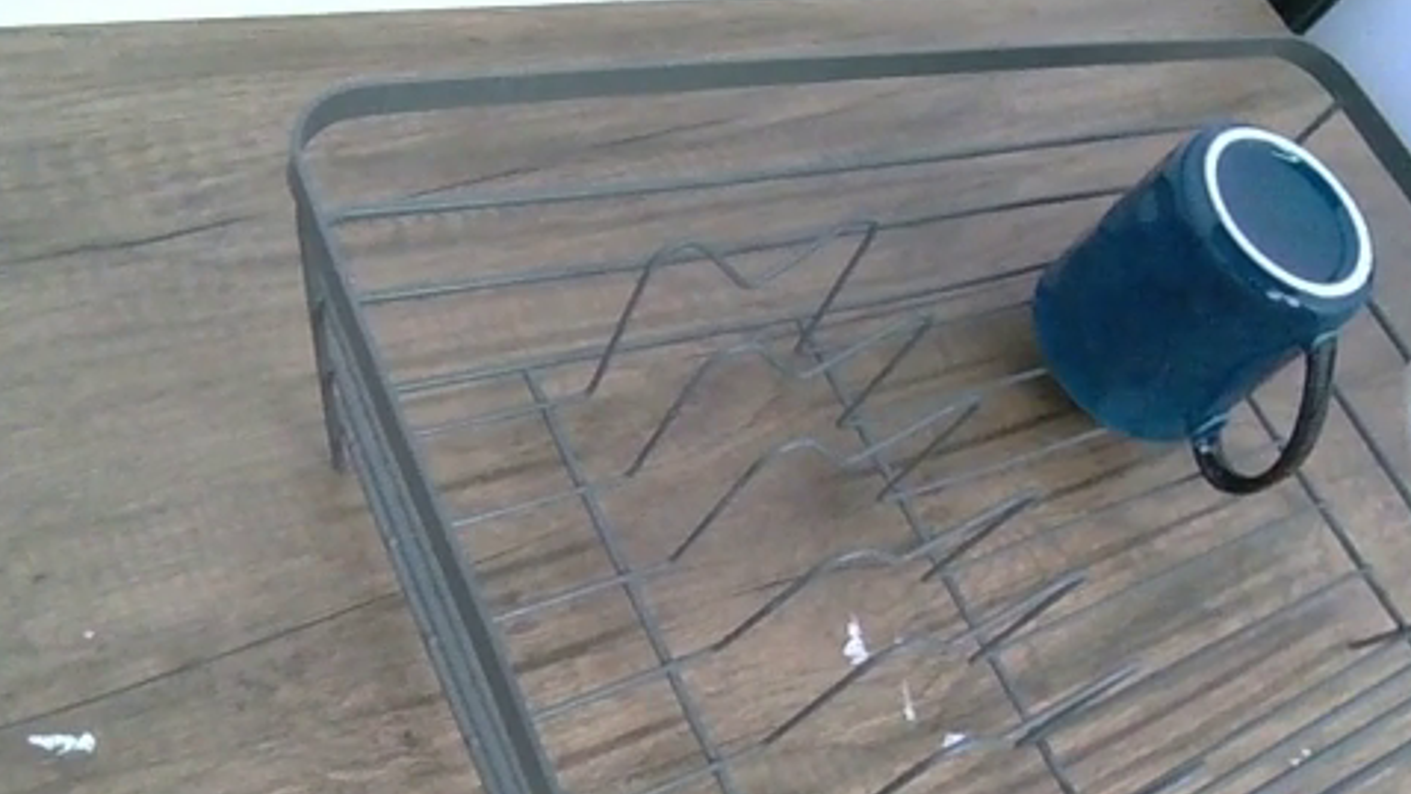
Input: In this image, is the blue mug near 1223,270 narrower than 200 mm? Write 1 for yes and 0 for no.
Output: 1
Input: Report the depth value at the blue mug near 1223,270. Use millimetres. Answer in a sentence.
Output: As far as I can tell, the blue mug near 1223,270 is 373 mm from the camera.
